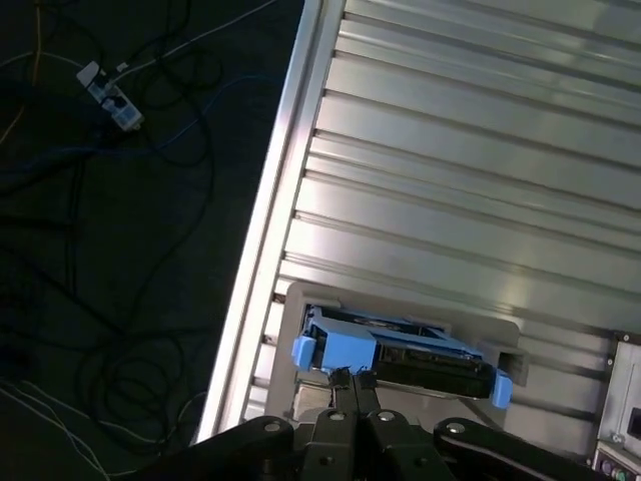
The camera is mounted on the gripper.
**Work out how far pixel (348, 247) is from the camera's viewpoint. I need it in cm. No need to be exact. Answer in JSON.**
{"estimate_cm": 37}

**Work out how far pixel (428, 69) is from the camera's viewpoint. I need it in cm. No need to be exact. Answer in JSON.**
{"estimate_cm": 38}

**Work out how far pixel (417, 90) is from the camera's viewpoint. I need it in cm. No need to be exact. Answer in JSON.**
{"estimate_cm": 38}

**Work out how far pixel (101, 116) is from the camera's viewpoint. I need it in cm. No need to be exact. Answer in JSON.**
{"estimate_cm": 117}

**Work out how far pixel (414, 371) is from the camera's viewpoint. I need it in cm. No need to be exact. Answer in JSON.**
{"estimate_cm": 21}

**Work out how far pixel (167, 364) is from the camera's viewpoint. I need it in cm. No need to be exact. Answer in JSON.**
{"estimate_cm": 117}

